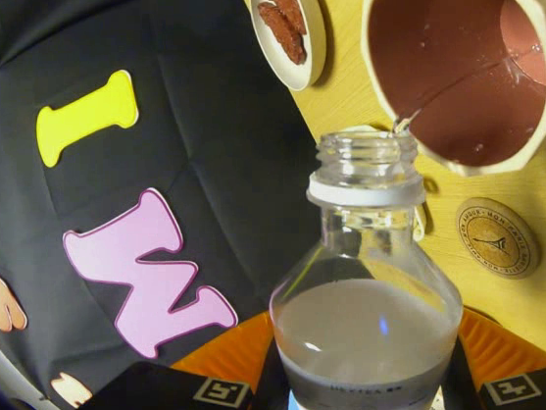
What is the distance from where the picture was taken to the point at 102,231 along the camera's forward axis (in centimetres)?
65.2

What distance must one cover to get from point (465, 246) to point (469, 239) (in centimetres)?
2.0

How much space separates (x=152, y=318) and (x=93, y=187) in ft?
1.132

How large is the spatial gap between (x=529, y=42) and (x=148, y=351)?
0.856 m

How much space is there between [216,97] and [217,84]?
36mm

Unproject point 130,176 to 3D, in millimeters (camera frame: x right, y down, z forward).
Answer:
(-318, -62, 658)

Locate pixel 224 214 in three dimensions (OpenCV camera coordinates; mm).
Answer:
(-100, 23, 658)

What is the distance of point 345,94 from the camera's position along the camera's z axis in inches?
14.84

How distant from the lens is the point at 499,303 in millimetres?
292

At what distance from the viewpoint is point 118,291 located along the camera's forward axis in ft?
2.131

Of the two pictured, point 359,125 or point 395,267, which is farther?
point 359,125

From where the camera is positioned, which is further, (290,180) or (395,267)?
(290,180)

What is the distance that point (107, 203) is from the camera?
65.5cm

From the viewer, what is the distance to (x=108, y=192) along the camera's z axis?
657mm

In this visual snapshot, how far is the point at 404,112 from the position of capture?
0.118 meters

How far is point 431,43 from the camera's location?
0.115 m

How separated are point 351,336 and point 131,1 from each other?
100.1 centimetres

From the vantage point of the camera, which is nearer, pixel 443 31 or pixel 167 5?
pixel 443 31

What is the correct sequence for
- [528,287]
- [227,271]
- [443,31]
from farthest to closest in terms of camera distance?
[227,271]
[528,287]
[443,31]

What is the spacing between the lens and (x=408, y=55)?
11.6 centimetres

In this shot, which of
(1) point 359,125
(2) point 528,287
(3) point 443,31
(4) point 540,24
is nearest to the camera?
(4) point 540,24

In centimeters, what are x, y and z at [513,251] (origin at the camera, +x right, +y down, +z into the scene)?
(20.1, 5.3, 21.8)

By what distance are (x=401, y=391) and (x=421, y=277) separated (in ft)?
0.142
